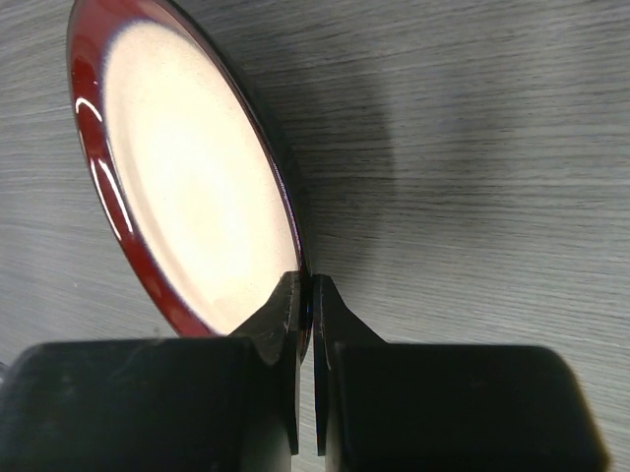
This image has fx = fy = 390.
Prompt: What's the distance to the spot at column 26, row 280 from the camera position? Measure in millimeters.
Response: 415

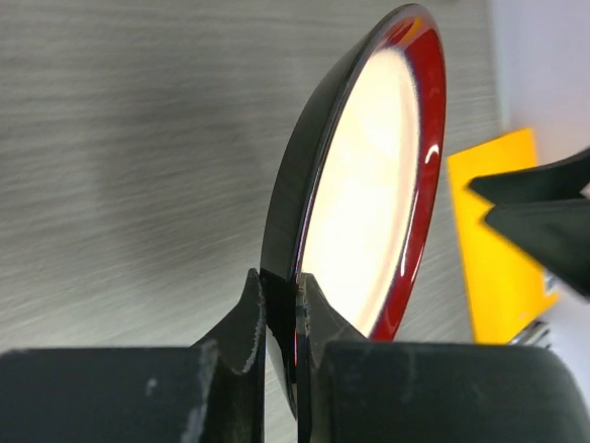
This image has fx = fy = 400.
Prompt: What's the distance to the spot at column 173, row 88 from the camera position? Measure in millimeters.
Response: 308

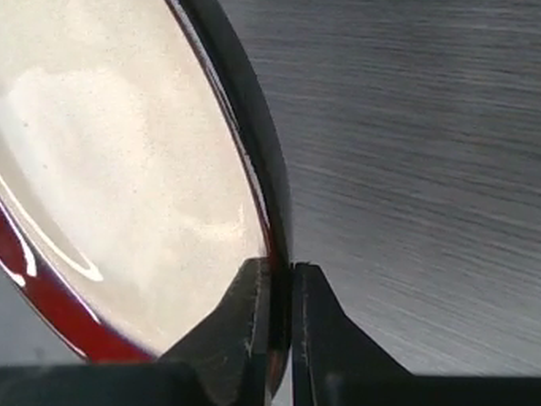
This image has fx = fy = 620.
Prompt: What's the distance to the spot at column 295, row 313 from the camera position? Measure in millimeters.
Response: 106

